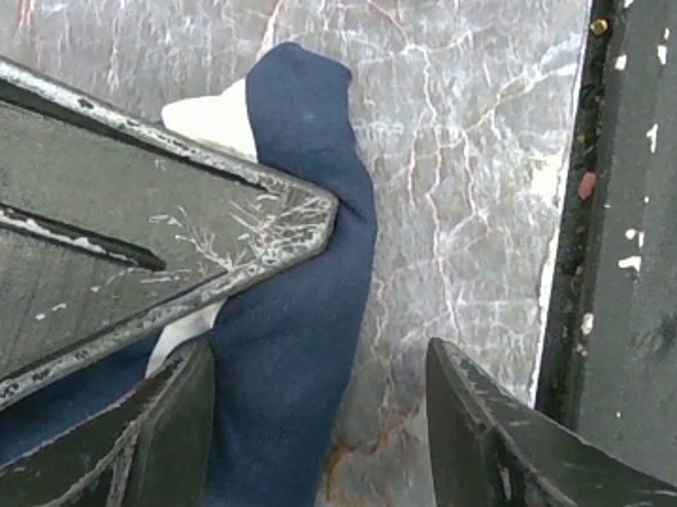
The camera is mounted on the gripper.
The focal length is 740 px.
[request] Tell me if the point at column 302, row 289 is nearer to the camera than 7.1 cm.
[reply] No
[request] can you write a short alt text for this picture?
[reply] a close-up from a gripper camera of navy and white fabric on a grey veined surface, with dark, scuffed gripper parts in view.
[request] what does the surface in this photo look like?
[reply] it's a grey marbled surface with white and rusty brown veins.
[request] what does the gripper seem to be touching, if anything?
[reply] a scuffed, pointed dark part at the left looks to be pressed against the navy and white cloth.
